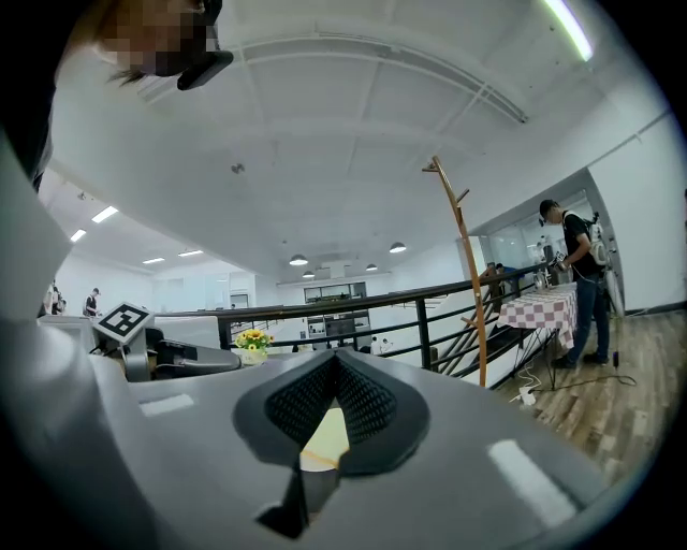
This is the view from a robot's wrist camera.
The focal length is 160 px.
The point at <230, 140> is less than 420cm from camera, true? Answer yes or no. Yes.
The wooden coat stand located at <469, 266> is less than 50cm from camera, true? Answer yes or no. No.
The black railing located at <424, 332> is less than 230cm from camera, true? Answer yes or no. Yes.
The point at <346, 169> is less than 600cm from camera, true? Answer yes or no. Yes.
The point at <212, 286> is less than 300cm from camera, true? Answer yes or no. No.
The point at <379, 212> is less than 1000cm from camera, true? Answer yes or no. Yes.
